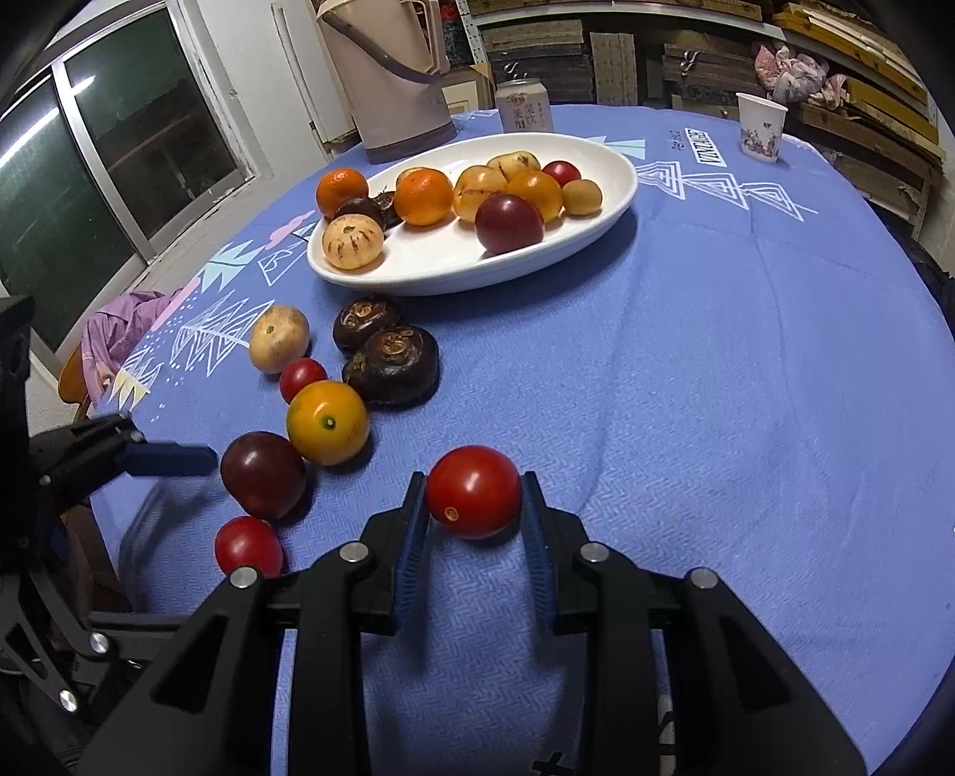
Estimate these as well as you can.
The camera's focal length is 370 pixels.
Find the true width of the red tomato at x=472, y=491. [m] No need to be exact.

Something like 0.03 metres.

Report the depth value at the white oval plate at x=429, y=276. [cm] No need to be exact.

17 centimetres or so.

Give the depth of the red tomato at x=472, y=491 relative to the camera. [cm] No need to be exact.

It's 10 centimetres away.

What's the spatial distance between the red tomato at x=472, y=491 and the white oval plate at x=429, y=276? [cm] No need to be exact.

Best guess: 11 centimetres.

